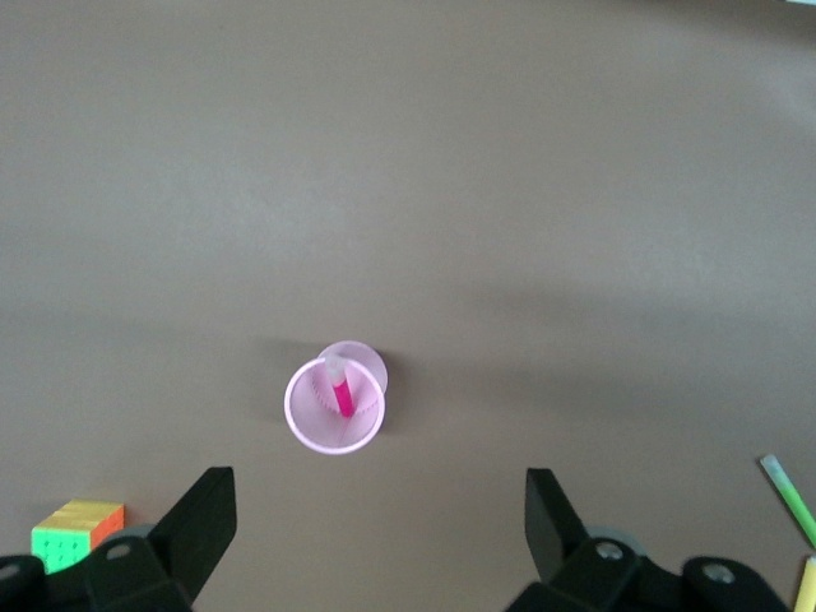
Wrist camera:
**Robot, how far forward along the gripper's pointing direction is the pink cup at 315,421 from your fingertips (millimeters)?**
317

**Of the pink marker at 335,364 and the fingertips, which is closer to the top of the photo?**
the pink marker at 335,364

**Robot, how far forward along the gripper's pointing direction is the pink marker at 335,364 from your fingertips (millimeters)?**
258

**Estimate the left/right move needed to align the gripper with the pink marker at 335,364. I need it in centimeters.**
left by 5.5

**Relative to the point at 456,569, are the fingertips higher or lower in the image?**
higher

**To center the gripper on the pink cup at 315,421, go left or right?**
left

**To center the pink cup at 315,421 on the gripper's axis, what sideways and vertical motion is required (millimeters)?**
left by 85 and down by 74

